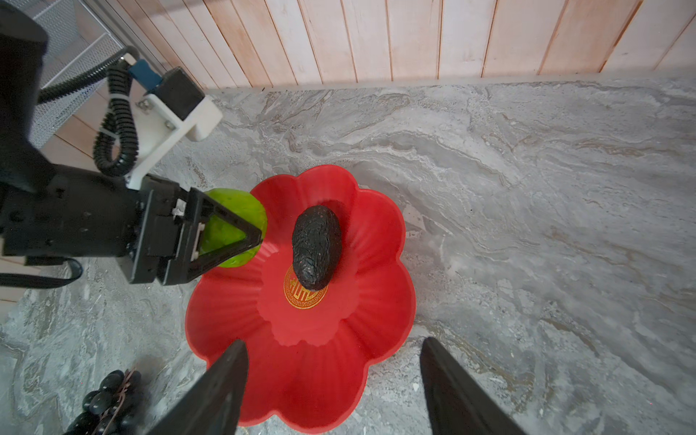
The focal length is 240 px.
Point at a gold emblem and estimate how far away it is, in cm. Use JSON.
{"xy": [303, 299], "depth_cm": 28.7}
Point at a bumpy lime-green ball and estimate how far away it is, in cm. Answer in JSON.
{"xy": [221, 234], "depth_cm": 21.8}
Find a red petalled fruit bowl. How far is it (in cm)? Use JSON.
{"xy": [315, 339], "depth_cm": 26.3}
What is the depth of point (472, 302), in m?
0.234
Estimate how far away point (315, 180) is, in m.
0.310
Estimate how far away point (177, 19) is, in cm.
51.7
